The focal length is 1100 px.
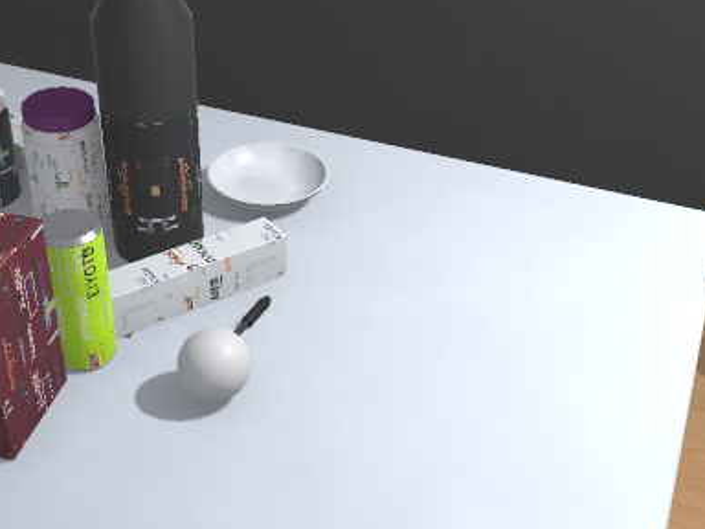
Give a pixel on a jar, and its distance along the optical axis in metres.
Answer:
(65, 153), 0.997 metres

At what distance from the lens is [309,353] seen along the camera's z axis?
95.4cm

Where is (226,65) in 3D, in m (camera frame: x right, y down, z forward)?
(-0.172, -0.273, 1.514)

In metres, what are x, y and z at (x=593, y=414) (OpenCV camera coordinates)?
(0.198, 0.123, 0.907)

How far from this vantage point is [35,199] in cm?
103.8

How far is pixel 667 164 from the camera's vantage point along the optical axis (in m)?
1.371

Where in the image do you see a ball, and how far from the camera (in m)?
(213,364), 0.862 m

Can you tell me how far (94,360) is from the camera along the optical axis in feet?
3.005

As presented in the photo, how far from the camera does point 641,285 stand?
105.6 centimetres

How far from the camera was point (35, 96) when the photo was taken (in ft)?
3.321

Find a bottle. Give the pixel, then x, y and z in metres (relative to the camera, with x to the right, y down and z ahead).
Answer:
(147,101), at (-0.176, -0.140, 0.946)

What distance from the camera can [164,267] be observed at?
972 millimetres

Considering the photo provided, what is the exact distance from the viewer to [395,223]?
1.127m
